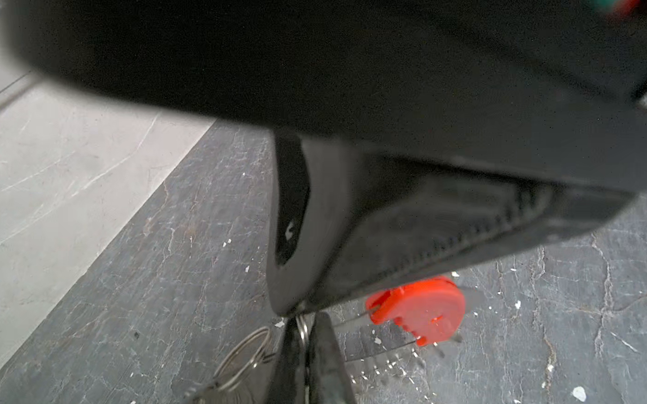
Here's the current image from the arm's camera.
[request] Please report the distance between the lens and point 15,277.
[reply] Approximately 0.411 metres.
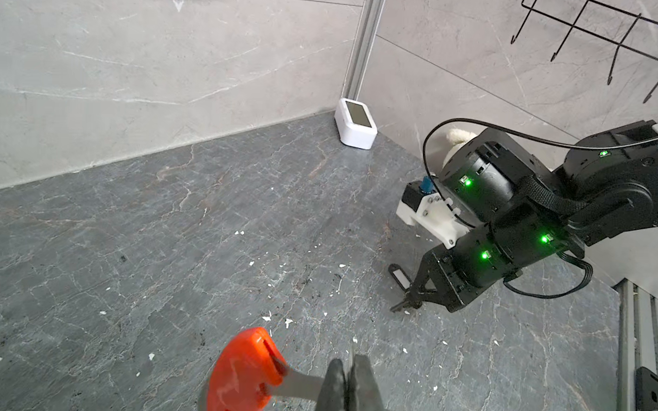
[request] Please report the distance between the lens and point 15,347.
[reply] Approximately 0.297 metres.
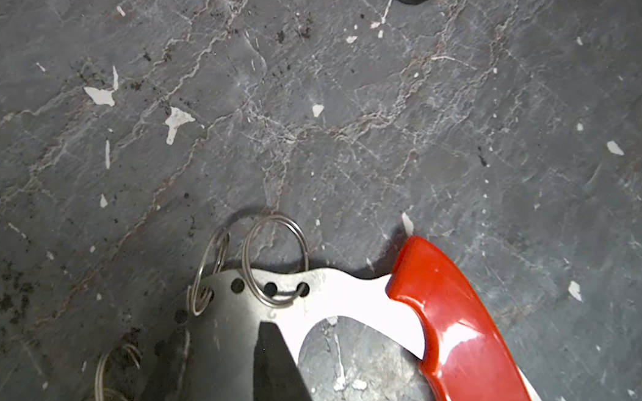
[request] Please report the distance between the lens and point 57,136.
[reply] Approximately 0.107 metres.
